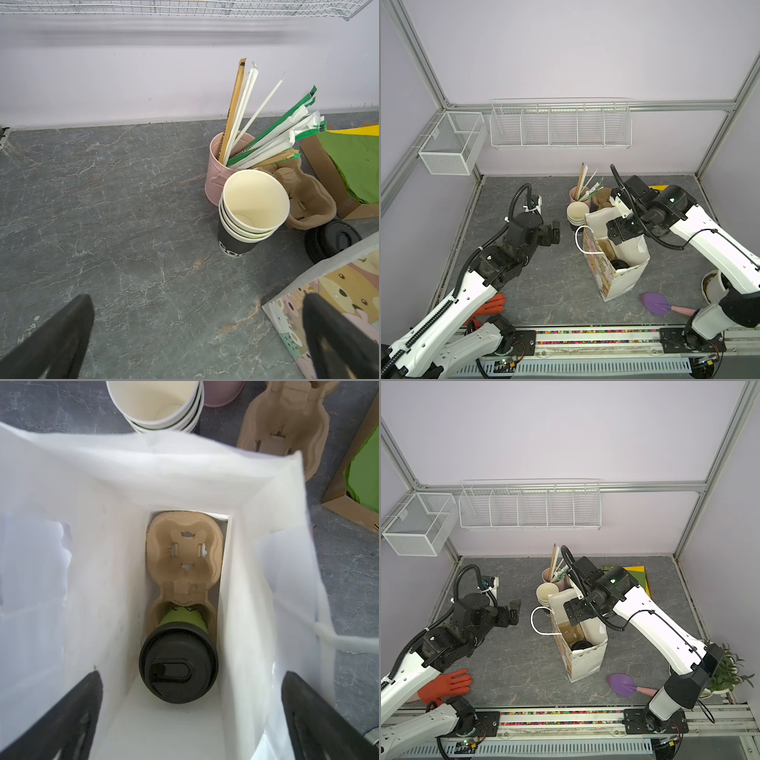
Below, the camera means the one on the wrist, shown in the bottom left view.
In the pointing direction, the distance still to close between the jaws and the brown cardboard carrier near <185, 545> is 0.246 metres.
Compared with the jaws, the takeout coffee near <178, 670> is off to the left.
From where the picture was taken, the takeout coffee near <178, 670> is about 0.229 metres away.
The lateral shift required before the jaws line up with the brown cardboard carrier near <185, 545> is 0.006 metres to the left.
